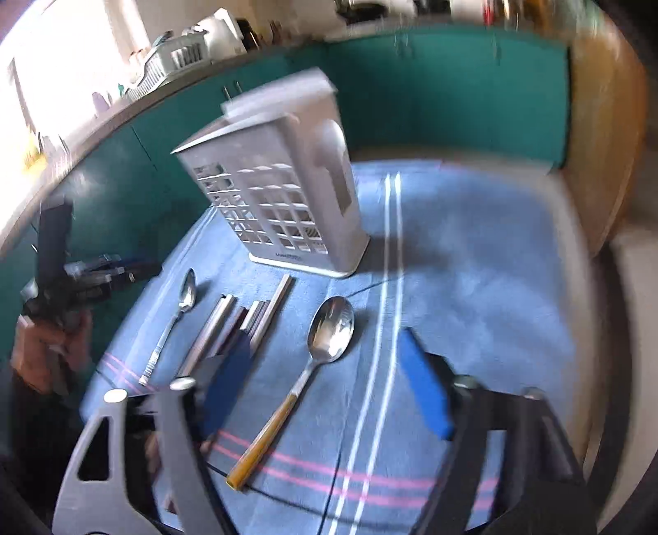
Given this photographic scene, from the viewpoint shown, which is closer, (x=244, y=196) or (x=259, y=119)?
(x=259, y=119)

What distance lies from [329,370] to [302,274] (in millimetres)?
104

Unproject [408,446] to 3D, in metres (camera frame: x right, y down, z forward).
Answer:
(0.054, 0.115, 0.127)

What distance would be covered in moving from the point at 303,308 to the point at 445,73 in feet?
4.214

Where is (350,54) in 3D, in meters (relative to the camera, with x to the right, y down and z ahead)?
(0.130, -1.106, 0.965)

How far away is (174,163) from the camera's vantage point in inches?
23.04

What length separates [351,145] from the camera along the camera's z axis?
1436 millimetres

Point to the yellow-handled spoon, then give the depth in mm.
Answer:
[329, 329], 191 mm

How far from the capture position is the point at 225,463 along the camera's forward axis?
14.4 cm

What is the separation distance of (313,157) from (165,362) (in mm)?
255

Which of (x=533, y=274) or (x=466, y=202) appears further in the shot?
(x=466, y=202)

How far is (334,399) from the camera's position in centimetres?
16.5

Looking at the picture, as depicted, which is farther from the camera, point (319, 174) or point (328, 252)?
point (328, 252)

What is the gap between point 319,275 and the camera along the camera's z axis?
246 mm

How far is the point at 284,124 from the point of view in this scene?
5.07 inches

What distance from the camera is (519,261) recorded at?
0.601ft

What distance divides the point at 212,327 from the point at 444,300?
221 mm

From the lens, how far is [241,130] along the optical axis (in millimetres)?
143
